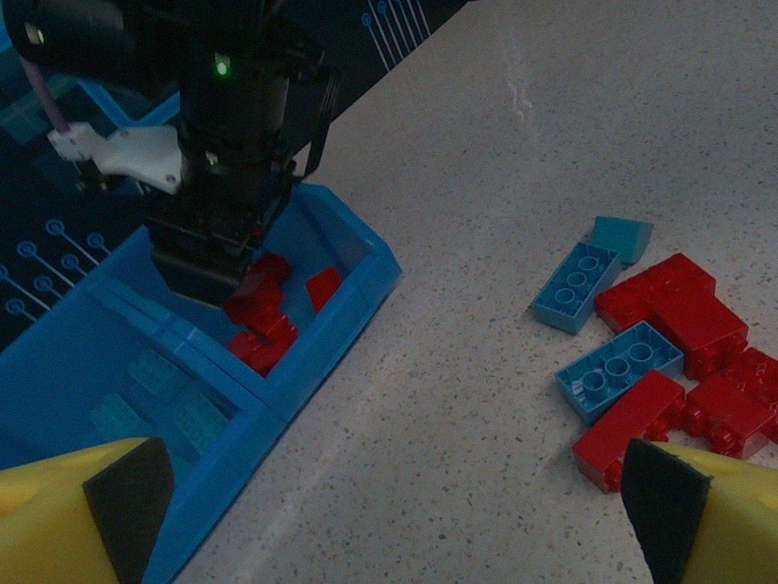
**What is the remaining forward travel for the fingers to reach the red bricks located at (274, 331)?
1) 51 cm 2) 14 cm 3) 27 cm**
3

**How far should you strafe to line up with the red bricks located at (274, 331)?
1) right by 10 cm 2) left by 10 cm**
2

